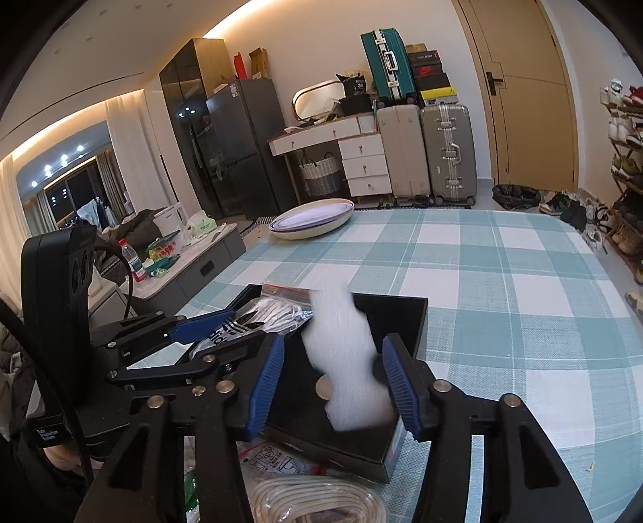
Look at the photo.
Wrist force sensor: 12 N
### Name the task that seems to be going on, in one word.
Packing

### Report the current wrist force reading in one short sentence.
The wrist force sensor reads 12 N.

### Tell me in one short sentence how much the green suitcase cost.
I can't tell the suitcase's price from the photo.

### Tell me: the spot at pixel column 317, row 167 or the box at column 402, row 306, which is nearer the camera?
box at column 402, row 306

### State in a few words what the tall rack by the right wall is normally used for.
Storing shoes

